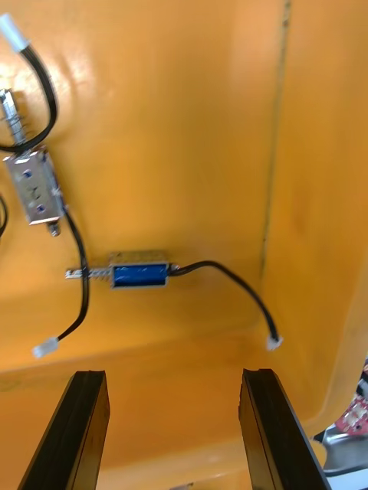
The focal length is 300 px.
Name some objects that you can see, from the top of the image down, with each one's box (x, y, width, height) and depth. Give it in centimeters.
1. silver metal part: [4, 148, 60, 76], 12.2 cm
2. silver metal part: [48, 221, 13, 16], 14.1 cm
3. silver metal part: [65, 267, 46, 12], 15.6 cm

